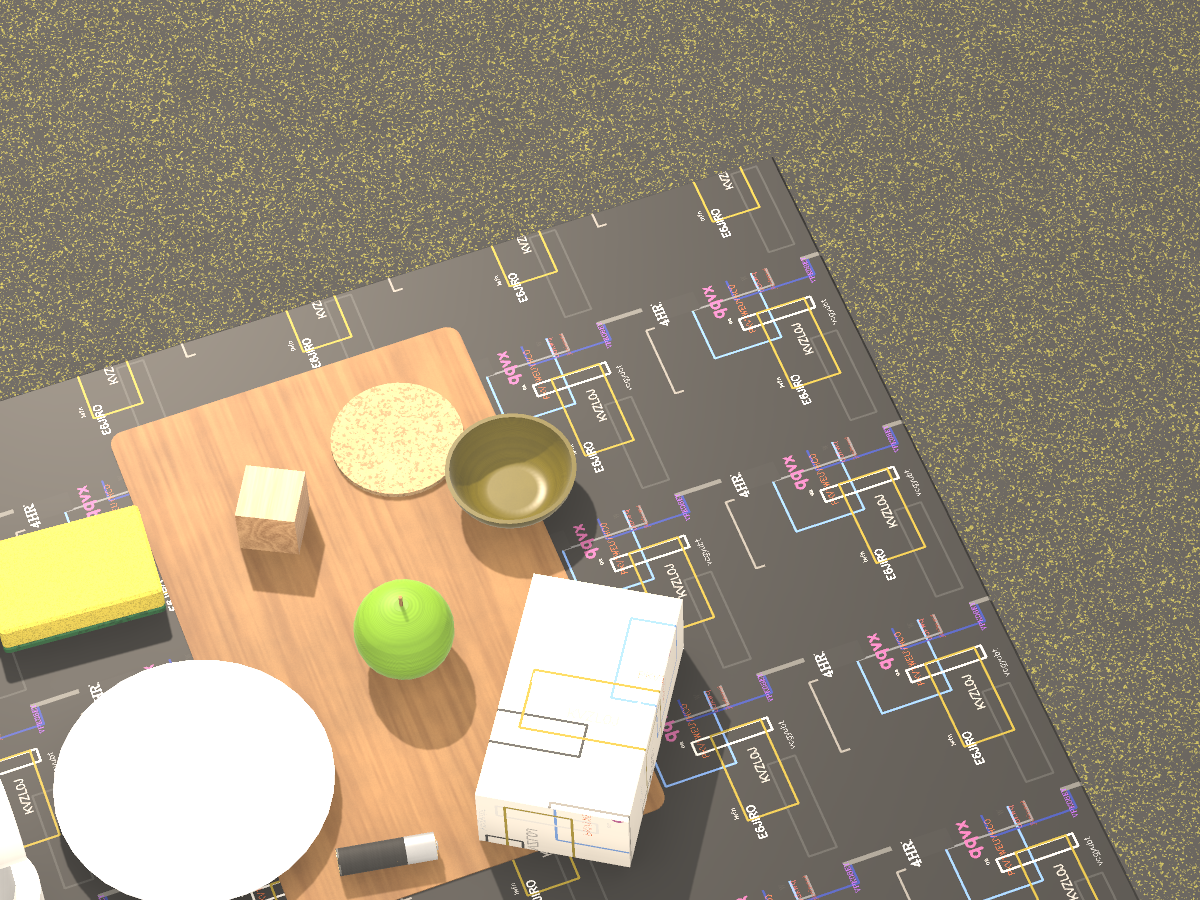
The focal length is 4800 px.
1. From the camera's point of view, is the spot at pixel 575,415 more than 4 meters away? (Y/N)
N
2. From the camera's point of view, is the spot at pixel 963,714 more than 5 meters away? (Y/N)
N
3. From the camera's point of view, is the bowl at 510,470 more than 6 meters away? (Y/N)
N
4. From the camera's point of view, is the plate at 194,782 more than 1.4 meters away? (Y/N)
Y
5. From the camera's point of view, is the box at 580,720 more than 6 meters away? (Y/N)
N
